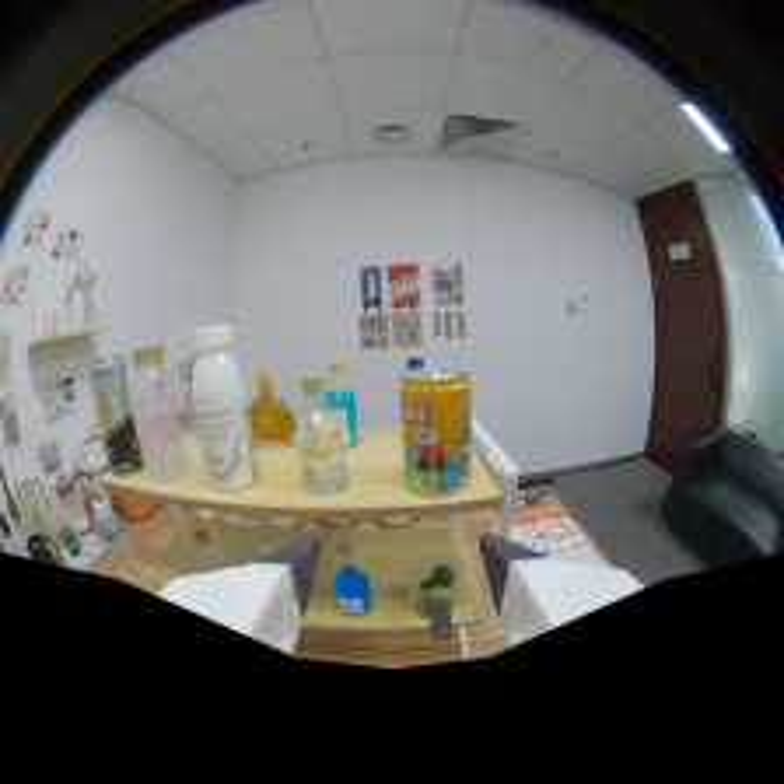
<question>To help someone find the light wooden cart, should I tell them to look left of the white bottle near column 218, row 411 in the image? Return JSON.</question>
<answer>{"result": "no"}</answer>
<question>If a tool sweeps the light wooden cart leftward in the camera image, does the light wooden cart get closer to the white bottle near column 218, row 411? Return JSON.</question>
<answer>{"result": "yes"}</answer>
